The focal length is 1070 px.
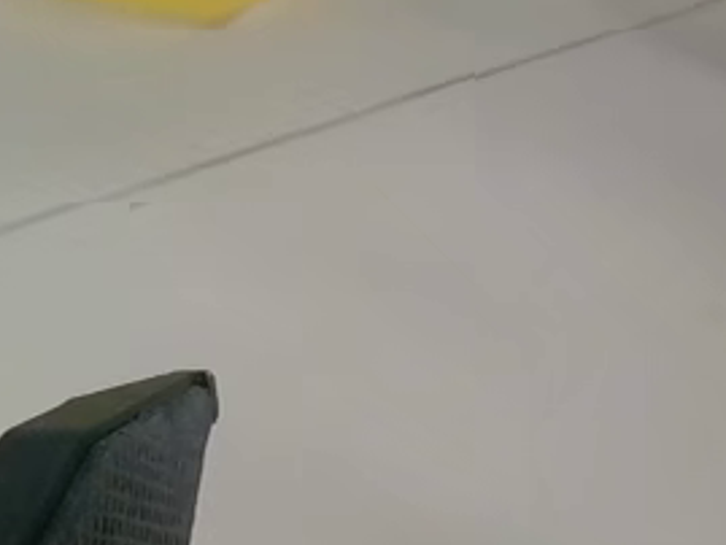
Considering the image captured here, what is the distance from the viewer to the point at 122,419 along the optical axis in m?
0.08

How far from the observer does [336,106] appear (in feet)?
1.17

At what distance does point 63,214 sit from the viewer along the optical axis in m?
0.30

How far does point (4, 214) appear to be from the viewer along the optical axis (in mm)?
298
